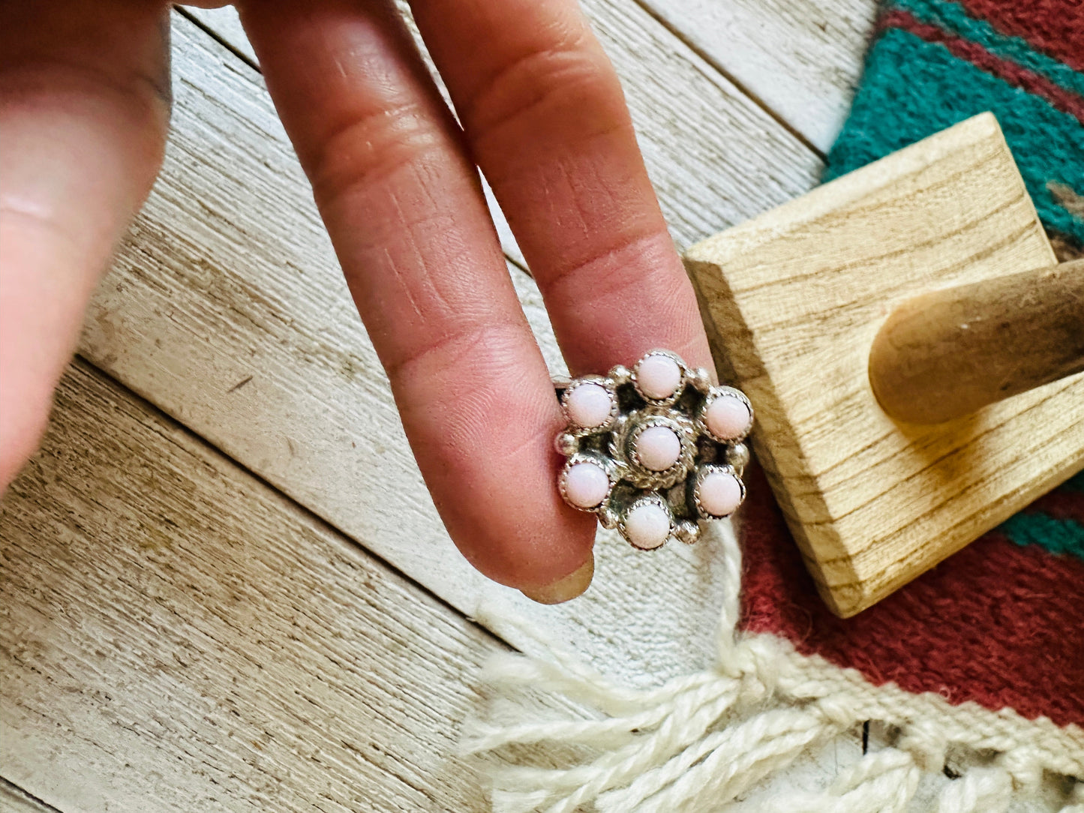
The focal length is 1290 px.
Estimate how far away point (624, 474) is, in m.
0.163
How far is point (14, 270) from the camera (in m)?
0.147
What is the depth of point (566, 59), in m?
0.172
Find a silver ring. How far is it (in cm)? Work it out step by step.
Location: (654, 448)
Endpoints: (565, 428), (743, 469)
Span in pixels = sqrt((743 - 565)^2 + (469 - 428)^2) = 183 px
True span ≈ 2.3 cm
Depth = focal length * true span / span in pixels = 1290 * 2.3 / 183 = 16.2 cm
